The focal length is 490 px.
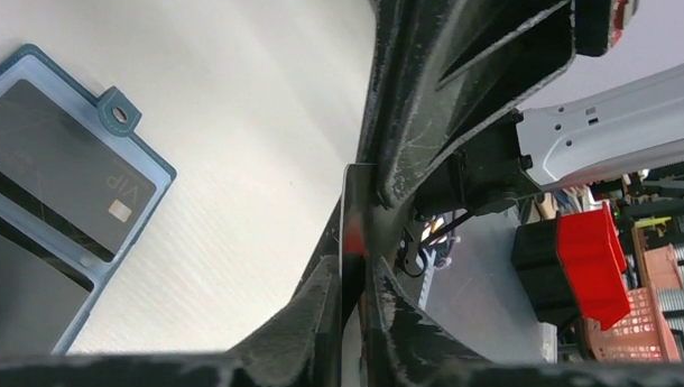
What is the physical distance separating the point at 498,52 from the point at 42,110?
0.714 feet

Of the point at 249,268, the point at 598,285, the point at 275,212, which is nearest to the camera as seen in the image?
the point at 249,268

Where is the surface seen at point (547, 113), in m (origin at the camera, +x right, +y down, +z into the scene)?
(0.191, -0.074, 0.442)

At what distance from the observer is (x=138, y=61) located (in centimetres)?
31.0

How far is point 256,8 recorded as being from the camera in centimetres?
42.2

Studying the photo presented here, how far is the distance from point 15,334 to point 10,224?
0.158 feet

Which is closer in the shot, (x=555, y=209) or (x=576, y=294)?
(x=576, y=294)

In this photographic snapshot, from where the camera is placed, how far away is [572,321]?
0.846 meters

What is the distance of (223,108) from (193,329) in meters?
0.160

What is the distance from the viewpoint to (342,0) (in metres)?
0.555

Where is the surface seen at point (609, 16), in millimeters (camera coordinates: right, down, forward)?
(81, -53, 142)

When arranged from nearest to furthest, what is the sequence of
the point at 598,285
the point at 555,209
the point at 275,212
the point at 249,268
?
1. the point at 249,268
2. the point at 275,212
3. the point at 598,285
4. the point at 555,209

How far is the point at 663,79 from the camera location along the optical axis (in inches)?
15.27

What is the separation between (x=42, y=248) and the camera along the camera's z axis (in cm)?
22.8

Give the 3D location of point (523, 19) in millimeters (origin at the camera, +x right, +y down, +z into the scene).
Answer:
(53, -51, 141)

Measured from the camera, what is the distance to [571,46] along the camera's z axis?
0.153 m

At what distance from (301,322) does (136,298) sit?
214mm

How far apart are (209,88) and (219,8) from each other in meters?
0.075

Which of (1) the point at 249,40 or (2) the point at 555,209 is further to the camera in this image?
(2) the point at 555,209

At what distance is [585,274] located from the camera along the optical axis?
0.790 m

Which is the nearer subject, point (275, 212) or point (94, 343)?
point (94, 343)

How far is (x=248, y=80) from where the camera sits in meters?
0.391

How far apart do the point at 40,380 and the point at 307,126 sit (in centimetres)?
41.5
